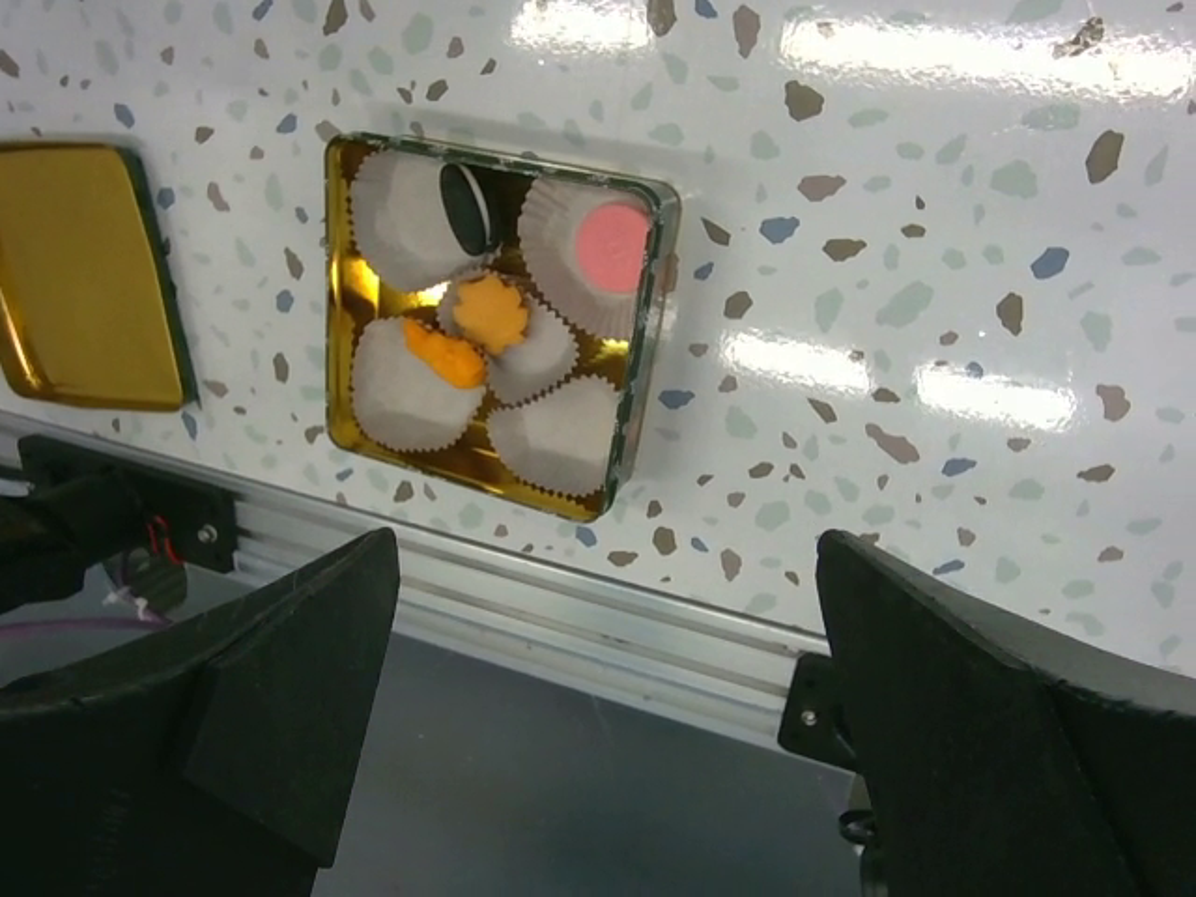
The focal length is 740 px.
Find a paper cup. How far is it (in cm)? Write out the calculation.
Location: (554, 438)
Edges: (553, 391), (553, 492)
Size in pixels = 492 − 391 = 101 px
True size ≈ 5.8 cm
Distance from the camera = focal length × true size / size in pixels = 740 × 5.8 / 101 = 42.5 cm
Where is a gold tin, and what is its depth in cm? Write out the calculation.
Location: (359, 298)
Edges: (450, 479), (511, 156)
Size in pixels = √((511 − 450)² + (479 − 156)²) = 329 px
True size ≈ 17.7 cm
Distance from the camera = focal length × true size / size in pixels = 740 × 17.7 / 329 = 39.8 cm
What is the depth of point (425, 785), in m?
0.577
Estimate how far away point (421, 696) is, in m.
0.543
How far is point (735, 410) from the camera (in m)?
0.396
